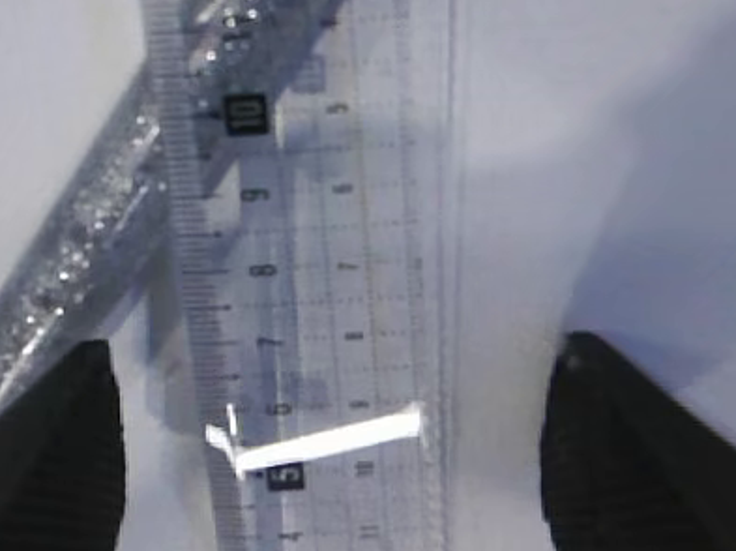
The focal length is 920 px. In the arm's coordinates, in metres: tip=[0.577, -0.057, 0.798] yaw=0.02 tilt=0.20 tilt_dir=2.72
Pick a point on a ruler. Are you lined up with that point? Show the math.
Ruler: at (371, 377)
Going straight down, the gripper lands at: (330, 359)
Gap right in the image ~ 0.005 m
Gap up in the image ~ -0.003 m
Image right, in the arm's axes = (cos(yaw), sin(yaw)) = (cos(0.02), sin(0.02)) = (1.000, 0.020)
Image up, in the arm's axes = (-sin(yaw), cos(yaw)) = (-0.020, 1.000)
Move = gap right * image right + gap up * image up = 0.005 * (1.000, 0.020) + (-0.003) * (-0.020, 1.000) = (0.005, -0.003) m
Goal = tip + move = (0.577, -0.057) + (0.005, -0.003) = (0.582, -0.060) m
Length of the move = sqrt(0.005**2 + (-0.003)**2) = 0.006 m
Lined up (within 0.02 m)? 0.006 < 0.02, so yes
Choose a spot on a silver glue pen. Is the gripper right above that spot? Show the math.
Silver glue pen: at (118, 192)
Going straight down, the gripper lands at: (330, 359)
Gap right in the image ~ -0.027 m
Gap up in the image ~ 0.023 m
Image right, in the arm's axes = (cos(yaw), sin(yaw)) = (cos(0.02), sin(0.02)) = (1.000, 0.020)
Image up, in the arm's axes = (-sin(yaw), cos(yaw)) = (-0.020, 1.000)
Move = gap right * image right + gap up * image up = -0.027 * (1.000, 0.020) + 0.023 * (-0.020, 1.000) = (-0.027, 0.022) m
Goal = tip + move = (0.577, -0.057) + (-0.027, 0.022) = (0.550, -0.035) m
Length of the move = sqrt((-0.027)**2 + 0.022**2) = 0.035 m
Lined up (within 0.02 m)? 0.035 >= 0.02, so no
